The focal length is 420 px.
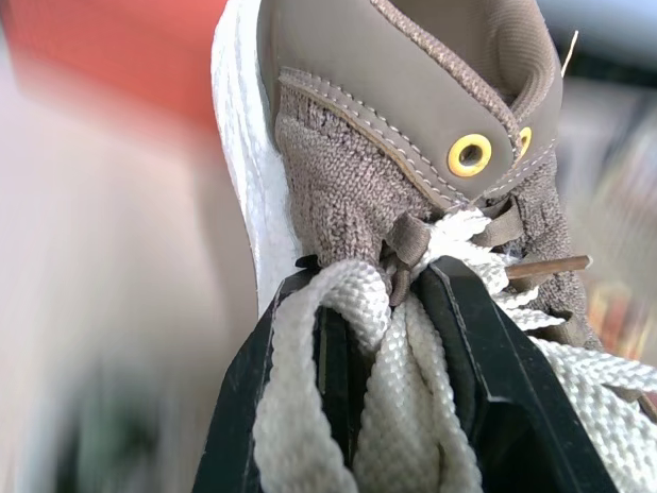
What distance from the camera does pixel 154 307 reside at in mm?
242

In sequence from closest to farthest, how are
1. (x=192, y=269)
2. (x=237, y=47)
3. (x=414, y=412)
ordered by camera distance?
(x=414, y=412) → (x=237, y=47) → (x=192, y=269)

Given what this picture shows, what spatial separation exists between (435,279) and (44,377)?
7.93 inches

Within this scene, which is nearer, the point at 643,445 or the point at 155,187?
the point at 643,445

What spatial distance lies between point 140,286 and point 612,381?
0.24 meters

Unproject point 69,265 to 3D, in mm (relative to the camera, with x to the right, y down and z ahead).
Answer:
(-152, 11, 247)

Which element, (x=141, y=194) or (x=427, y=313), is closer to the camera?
(x=427, y=313)

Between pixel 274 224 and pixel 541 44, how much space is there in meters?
0.07

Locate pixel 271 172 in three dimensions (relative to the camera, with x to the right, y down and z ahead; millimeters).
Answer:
(-15, -19, 109)

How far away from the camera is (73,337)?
215 millimetres

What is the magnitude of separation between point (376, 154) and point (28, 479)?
191 millimetres

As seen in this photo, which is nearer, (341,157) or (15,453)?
(341,157)

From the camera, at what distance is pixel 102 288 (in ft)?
0.79

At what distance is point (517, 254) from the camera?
0.10 meters

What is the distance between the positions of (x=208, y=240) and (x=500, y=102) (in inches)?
9.53

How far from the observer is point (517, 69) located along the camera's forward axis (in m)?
0.09

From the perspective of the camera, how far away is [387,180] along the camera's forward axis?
0.272ft

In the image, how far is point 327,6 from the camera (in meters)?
0.08

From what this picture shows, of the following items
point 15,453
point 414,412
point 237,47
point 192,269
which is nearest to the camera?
point 414,412

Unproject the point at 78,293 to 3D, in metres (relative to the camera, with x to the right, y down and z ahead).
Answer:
(-0.139, 0.026, 0.235)

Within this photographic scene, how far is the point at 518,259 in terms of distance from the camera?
100 mm

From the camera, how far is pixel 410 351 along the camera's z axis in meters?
0.07
